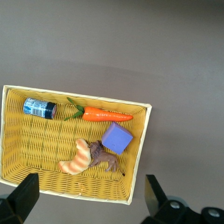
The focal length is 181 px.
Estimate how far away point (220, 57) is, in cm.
51.1
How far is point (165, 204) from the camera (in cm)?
10.6
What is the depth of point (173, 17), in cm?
49.8
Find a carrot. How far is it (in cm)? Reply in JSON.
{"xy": [107, 114], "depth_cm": 50.8}
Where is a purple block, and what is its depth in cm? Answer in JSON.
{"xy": [117, 138], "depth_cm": 48.2}
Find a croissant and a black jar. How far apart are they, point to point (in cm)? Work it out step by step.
Croissant: at (76, 157), depth: about 52.9 cm
Black jar: at (39, 107), depth: about 48.4 cm
Gap across the image: about 17.2 cm
Depth gap = 52.9 - 48.4 = 4.5 cm
Total distance = sqrt(gap across the image^2 + depth gap^2) = sqrt(17.2^2 + 4.5^2) = 17.8 cm
